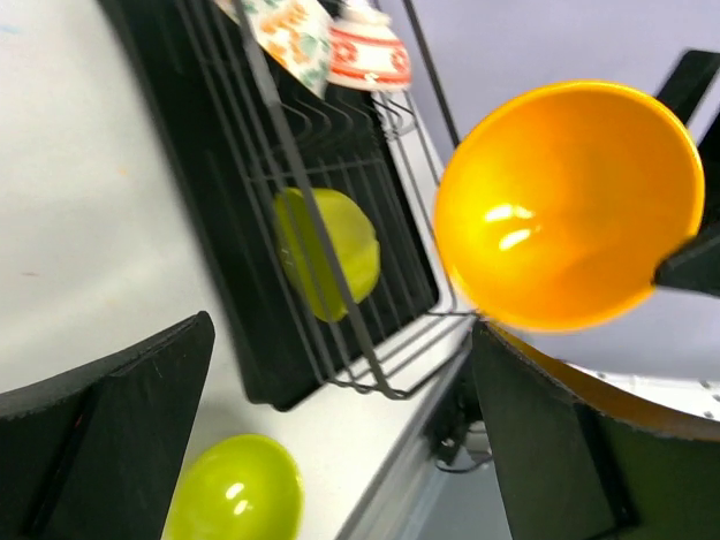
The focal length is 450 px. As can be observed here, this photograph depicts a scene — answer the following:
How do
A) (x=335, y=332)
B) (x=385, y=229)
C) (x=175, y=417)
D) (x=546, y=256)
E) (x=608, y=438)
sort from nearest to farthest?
(x=608, y=438) < (x=175, y=417) < (x=546, y=256) < (x=335, y=332) < (x=385, y=229)

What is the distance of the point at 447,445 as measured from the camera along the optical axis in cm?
60.1

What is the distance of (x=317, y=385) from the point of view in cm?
42.2

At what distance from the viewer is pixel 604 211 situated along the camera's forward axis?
0.213 metres

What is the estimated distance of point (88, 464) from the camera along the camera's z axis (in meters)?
0.082

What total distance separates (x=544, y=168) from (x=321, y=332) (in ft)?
0.920

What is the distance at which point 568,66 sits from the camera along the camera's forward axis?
63.5cm

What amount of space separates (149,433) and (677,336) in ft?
2.826

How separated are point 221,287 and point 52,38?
0.233 meters

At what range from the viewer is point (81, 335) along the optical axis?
0.322 metres

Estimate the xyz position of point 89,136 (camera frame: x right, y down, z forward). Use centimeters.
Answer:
(-21.5, -10.6, 35.4)

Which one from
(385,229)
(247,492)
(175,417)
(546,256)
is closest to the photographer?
(175,417)

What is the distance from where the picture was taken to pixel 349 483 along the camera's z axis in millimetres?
477

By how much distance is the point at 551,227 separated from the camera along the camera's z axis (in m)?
0.224

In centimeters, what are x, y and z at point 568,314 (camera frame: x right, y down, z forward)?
(9.5, 2.1, 20.5)

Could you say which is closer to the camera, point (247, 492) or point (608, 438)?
point (608, 438)

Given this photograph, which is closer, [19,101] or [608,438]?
[608,438]

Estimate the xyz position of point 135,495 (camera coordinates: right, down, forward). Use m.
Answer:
(-0.050, 0.051, 0.099)

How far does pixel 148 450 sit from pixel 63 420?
3.4cm

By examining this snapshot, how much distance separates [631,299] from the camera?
0.641 feet

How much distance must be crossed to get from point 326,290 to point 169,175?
0.179m

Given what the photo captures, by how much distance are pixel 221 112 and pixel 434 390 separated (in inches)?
17.42

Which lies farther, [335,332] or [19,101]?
[335,332]
